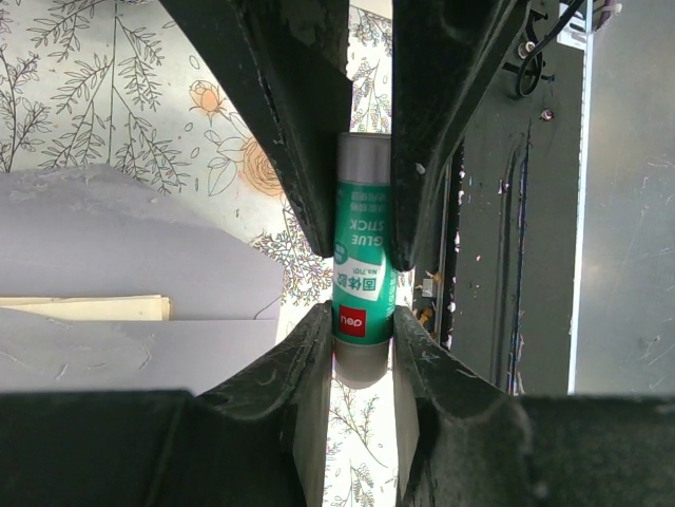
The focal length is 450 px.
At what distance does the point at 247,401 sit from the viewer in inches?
2.91

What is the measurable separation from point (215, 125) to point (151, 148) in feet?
0.130

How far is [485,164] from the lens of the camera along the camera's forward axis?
1.133ft

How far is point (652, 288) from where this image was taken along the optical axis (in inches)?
15.96

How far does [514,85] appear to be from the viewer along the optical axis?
1.163ft

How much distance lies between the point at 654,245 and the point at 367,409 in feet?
1.046

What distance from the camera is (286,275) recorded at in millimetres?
293

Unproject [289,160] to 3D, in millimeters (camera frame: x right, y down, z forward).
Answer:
(-11, -22, 108)

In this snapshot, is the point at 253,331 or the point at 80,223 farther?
the point at 253,331

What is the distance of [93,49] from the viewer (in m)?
0.261

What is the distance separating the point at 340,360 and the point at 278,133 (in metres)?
0.070

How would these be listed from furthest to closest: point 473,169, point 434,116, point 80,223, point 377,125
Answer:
point 473,169, point 377,125, point 80,223, point 434,116

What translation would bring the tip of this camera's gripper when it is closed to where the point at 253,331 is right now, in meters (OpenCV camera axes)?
(-0.060, 0.028, 0.135)

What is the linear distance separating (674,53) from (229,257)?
18.53 inches

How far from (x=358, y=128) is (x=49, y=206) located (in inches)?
7.43

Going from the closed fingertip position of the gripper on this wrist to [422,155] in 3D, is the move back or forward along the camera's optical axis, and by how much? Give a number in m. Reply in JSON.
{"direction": "back", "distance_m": 0.054}

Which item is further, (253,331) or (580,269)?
(580,269)

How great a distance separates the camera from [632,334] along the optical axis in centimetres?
39.4

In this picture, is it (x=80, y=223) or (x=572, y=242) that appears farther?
(x=572, y=242)

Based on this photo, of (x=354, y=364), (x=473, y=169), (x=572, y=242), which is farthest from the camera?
(x=572, y=242)

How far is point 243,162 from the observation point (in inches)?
11.27

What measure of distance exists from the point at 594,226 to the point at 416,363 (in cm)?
36.0

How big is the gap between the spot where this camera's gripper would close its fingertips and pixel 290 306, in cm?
15.0

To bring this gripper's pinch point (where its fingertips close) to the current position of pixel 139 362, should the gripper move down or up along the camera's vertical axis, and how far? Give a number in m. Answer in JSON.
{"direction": "down", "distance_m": 0.041}

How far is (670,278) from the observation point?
414 millimetres

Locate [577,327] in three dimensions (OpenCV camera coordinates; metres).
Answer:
(0.205, 0.064, 0.371)

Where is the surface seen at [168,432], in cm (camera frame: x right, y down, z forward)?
(-1.2, 1.3, 3.3)
